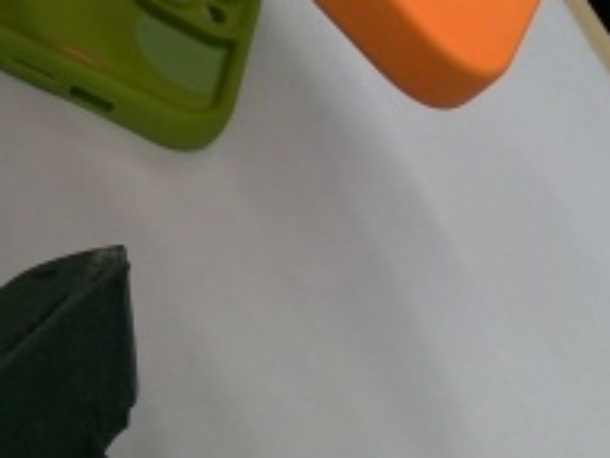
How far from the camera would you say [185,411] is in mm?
164

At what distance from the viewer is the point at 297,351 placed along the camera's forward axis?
0.187 metres

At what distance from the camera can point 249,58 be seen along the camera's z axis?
0.229 metres

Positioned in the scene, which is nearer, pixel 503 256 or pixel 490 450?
pixel 490 450

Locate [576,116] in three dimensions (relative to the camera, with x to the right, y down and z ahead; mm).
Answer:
(140, -58, 340)

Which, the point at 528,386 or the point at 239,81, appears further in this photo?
the point at 528,386

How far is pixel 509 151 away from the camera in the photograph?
29.0 centimetres

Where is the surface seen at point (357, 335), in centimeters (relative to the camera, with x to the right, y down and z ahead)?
(1.6, 3.1, 20.0)

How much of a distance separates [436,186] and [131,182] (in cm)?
11.5

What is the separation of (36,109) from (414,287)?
120mm

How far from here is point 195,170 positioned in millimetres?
197

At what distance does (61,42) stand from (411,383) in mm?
131

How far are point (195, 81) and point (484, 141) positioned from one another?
0.136 meters

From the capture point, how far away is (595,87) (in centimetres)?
36.9

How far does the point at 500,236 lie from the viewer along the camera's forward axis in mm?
258

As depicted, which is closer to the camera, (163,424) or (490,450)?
(163,424)

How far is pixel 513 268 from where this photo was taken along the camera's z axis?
25.4 cm
